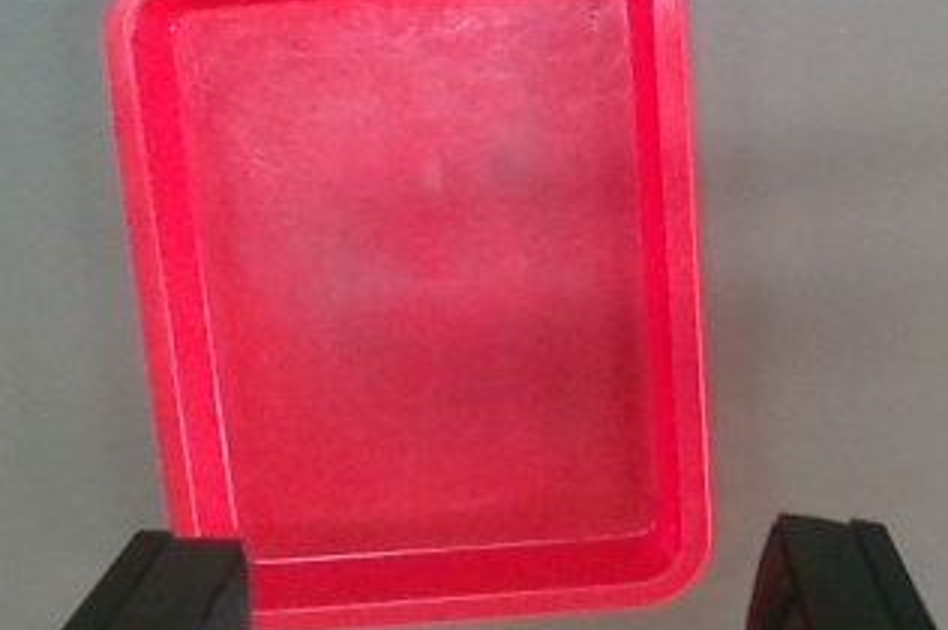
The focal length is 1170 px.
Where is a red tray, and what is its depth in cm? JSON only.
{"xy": [406, 154], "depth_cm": 56.7}
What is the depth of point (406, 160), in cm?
56.7
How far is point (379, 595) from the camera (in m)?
0.583
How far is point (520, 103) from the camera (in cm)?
56.4
